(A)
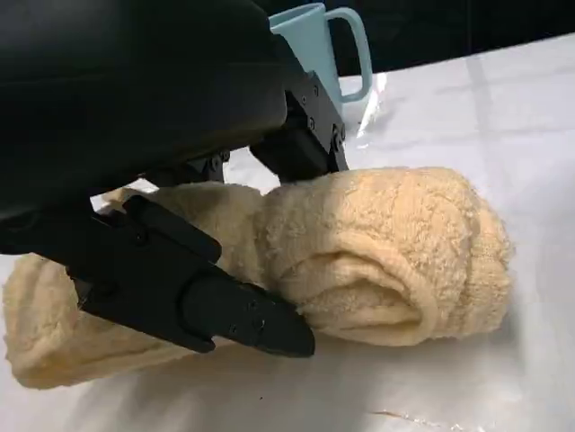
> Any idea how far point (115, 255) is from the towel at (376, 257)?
2.6in
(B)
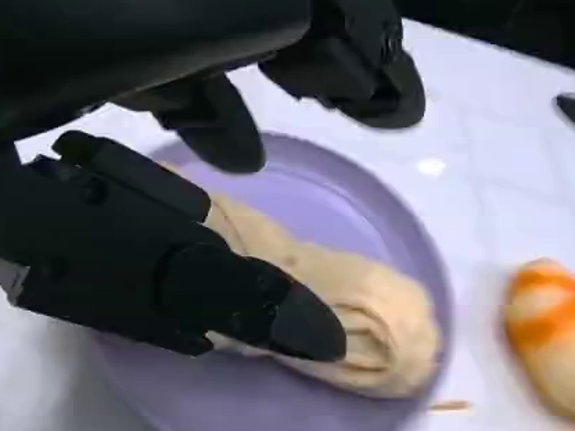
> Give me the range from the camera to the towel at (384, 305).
9.8in
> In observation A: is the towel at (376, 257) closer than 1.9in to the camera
no
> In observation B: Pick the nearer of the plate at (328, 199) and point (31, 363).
point (31, 363)
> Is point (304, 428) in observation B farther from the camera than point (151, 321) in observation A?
yes
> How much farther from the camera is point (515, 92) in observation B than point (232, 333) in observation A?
16.1in
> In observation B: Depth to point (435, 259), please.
12.4in
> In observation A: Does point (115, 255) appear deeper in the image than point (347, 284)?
no
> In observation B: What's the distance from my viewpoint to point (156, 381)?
10.0in
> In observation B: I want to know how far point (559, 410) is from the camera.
12.1in
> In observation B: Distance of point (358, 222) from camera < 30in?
yes
